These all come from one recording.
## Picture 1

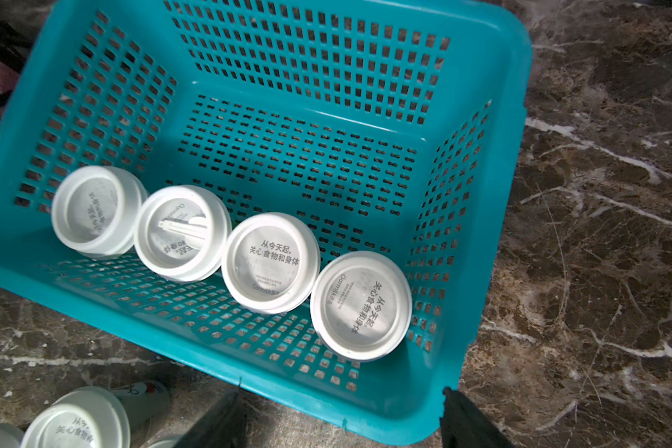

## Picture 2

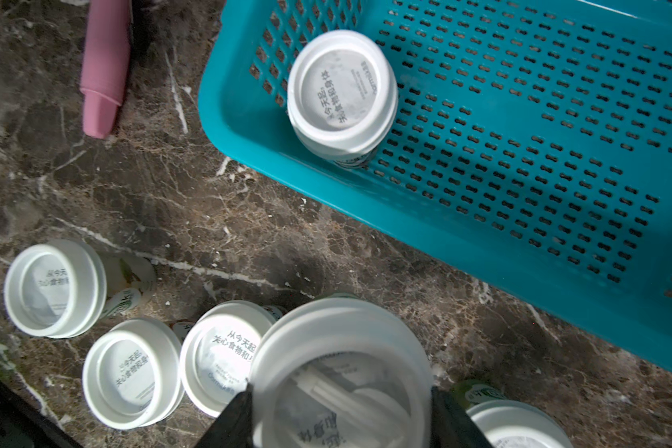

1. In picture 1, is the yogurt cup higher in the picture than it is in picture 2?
no
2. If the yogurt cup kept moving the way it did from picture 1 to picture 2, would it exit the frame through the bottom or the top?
the top
